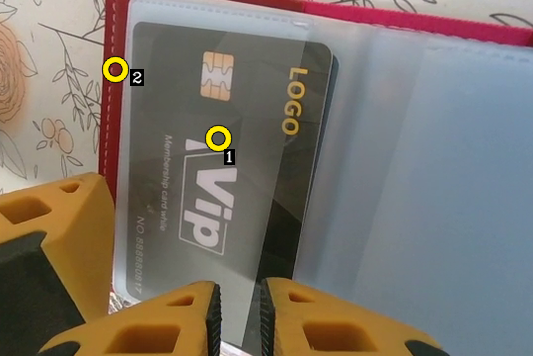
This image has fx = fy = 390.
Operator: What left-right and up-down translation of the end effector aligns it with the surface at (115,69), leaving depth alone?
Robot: Left 1.4 inches and up 1.8 inches
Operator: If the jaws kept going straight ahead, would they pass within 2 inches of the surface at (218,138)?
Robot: Yep
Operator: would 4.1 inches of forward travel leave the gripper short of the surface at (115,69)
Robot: Nope
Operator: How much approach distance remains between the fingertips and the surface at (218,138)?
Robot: 0.8 inches
